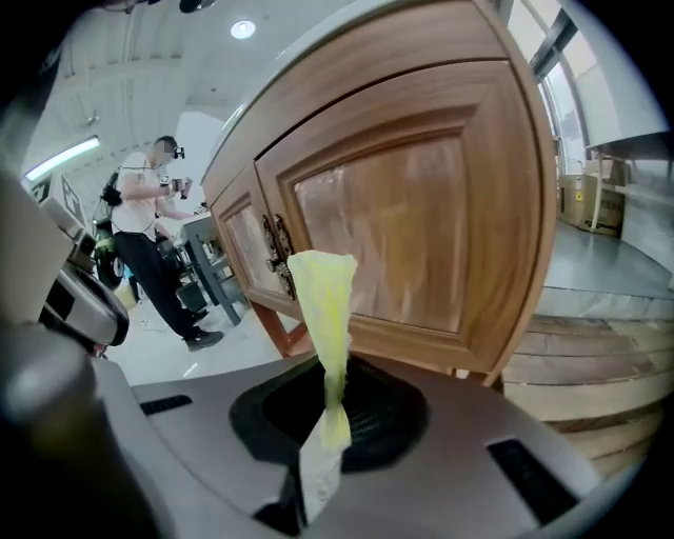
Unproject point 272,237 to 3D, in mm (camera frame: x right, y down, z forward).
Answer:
(-91, -50, 216)

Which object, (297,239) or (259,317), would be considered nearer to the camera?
(297,239)

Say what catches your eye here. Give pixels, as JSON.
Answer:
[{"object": "yellow cloth", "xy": [323, 305]}, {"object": "person", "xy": [142, 242]}]

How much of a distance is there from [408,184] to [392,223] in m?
0.03

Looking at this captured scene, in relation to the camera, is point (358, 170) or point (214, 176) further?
point (214, 176)

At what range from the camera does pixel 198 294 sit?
1418mm

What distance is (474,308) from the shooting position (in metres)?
0.11

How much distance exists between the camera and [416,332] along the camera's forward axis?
16.0 cm

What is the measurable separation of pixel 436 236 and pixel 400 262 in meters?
0.04

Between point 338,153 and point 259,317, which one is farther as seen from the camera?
point 259,317

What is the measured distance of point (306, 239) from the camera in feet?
0.63

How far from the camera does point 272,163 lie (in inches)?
6.27

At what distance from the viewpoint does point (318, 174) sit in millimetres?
144

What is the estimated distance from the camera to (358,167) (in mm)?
120

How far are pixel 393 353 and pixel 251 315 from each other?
1.14 metres

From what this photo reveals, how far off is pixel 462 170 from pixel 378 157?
0.206ft

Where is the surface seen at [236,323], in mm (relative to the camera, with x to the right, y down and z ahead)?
(-724, 375, 1023)

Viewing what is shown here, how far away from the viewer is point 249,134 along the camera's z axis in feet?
0.52
